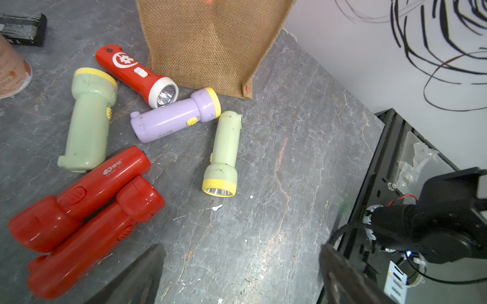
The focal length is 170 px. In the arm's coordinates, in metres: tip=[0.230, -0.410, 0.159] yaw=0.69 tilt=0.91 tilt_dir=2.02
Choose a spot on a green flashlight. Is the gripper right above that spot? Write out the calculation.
Green flashlight: pixel (220, 173)
Where the gripper would land: (209, 239)
Error right in the image ≈ 0.004 m
Error up in the image ≈ 0.073 m
Image right, in the arm's axes = (cos(yaw), sin(yaw)) = (cos(0.69), sin(0.69)) = (0.771, 0.637)
Image up, in the arm's axes = (-sin(yaw), cos(yaw)) = (-0.637, 0.771)
Move = error right × image right + error up × image up = 0.004 × (0.771, 0.637) + 0.073 × (-0.637, 0.771) = (-0.043, 0.059) m
Target = tip + move = (0.230, -0.410) + (-0.043, 0.059) = (0.187, -0.351) m
Distance to move = √((-0.043)² + 0.059²) = 0.073 m
Lined up (within 0.02 m)? 0.073 ≥ 0.02, so no
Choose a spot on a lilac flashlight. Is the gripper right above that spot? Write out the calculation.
Lilac flashlight: pixel (154, 124)
Where the gripper would land: (209, 239)
Error right in the image ≈ -0.085 m
Error up in the image ≈ 0.133 m
Image right, in the arm's axes = (cos(yaw), sin(yaw)) = (cos(0.69), sin(0.69)) = (0.771, 0.637)
Image up, in the arm's axes = (-sin(yaw), cos(yaw)) = (-0.637, 0.771)
Move = error right × image right + error up × image up = -0.085 × (0.771, 0.637) + 0.133 × (-0.637, 0.771) = (-0.150, 0.048) m
Target = tip + move = (0.230, -0.410) + (-0.150, 0.048) = (0.080, -0.362) m
Distance to move = √((-0.150)² + 0.048²) = 0.157 m
Lined up (within 0.02 m)? 0.157 ≥ 0.02, so no
